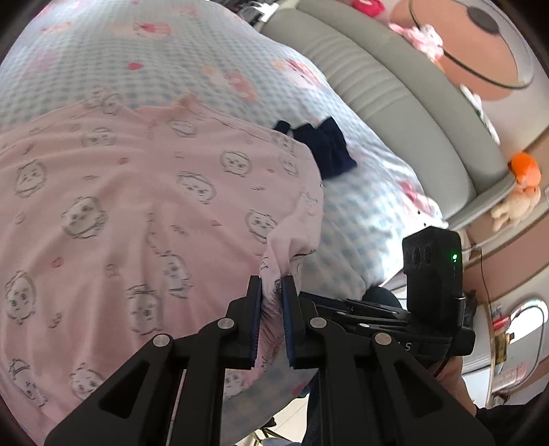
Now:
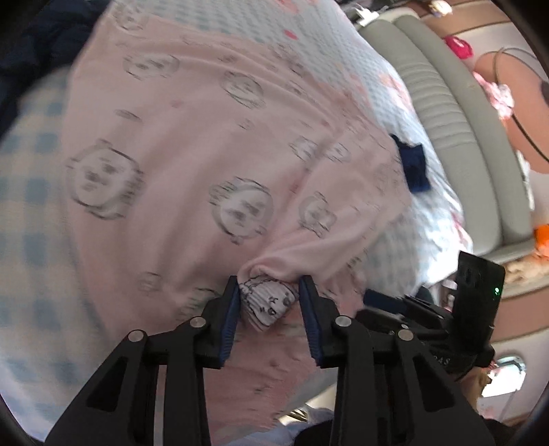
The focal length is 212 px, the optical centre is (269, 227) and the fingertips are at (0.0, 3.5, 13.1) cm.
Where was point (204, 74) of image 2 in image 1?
[5, 182]
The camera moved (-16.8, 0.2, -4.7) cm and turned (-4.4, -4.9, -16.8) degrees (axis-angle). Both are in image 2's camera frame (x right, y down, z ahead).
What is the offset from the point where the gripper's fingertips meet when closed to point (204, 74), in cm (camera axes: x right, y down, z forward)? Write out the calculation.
In image 1: (5, 182)
Lens distortion: too large to triangulate
Depth by eye ≈ 12.4 cm
Right of the camera ≈ -4.9 cm
Down from the camera ≈ -11.5 cm
From the fingertips = (right, down, depth) - fingertips = (-4.9, -11.5, 12.4) - (0.0, 3.5, 13.1) = (-4.9, -15.0, -0.7) cm
Between the fingers? no
